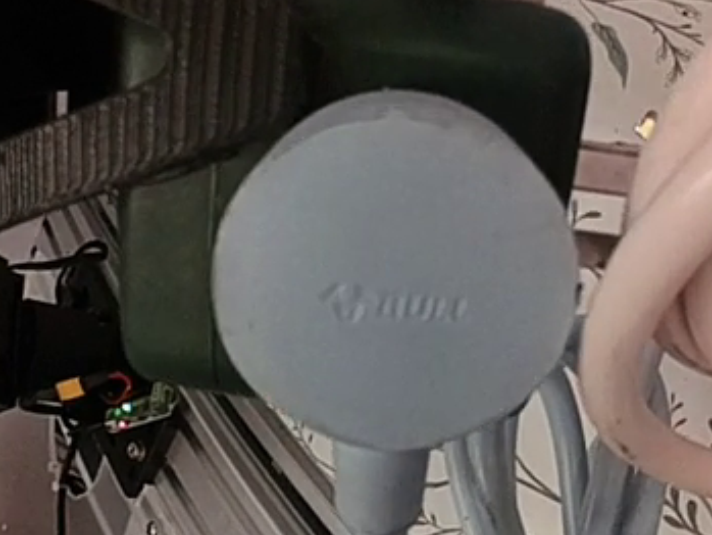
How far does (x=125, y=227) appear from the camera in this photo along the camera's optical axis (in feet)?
0.27

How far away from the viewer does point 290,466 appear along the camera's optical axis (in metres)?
0.32

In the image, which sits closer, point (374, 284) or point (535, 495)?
point (374, 284)

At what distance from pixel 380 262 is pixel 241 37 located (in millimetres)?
28

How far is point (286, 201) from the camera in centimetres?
6.3

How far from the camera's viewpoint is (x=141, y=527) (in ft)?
1.28

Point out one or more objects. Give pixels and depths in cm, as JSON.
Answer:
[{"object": "dark green socket block", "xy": [468, 43], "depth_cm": 7.4}, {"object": "blue plug", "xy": [386, 268], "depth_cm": 6.3}]

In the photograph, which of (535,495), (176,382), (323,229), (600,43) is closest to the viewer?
(323,229)

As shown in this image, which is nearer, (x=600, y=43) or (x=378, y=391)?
(x=378, y=391)

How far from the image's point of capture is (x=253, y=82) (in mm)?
72

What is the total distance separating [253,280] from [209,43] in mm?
26

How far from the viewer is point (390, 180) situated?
0.06 meters

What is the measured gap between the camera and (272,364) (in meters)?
0.07

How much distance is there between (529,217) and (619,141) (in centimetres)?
20.1

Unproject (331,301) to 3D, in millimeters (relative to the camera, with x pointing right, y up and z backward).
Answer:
(-2, -3, -65)

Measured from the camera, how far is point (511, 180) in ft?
0.20

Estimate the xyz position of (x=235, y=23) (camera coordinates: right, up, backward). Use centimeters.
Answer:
(-1.3, 2.5, -6.9)
